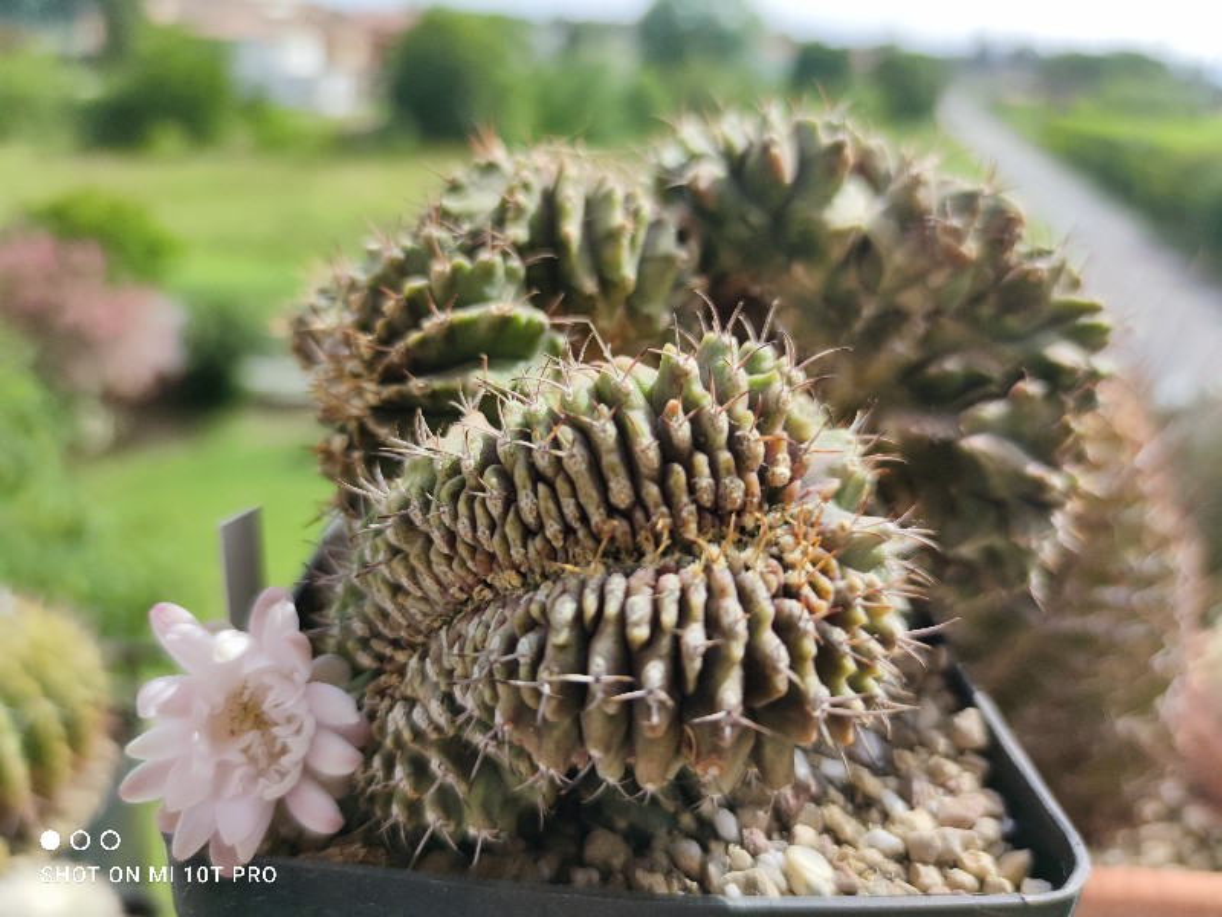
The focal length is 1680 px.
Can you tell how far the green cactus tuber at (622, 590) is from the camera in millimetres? 227 millimetres.
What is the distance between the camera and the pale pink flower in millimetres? 251 millimetres.
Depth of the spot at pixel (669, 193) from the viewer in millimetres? 295 millimetres.
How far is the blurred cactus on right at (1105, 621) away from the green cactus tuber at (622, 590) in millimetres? 129 millimetres.
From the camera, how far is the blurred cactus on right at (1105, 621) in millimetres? 317 millimetres.
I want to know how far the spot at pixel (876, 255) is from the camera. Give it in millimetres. 287 millimetres.
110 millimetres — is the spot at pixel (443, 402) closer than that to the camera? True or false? False.
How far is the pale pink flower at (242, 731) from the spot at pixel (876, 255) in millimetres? 130 millimetres.
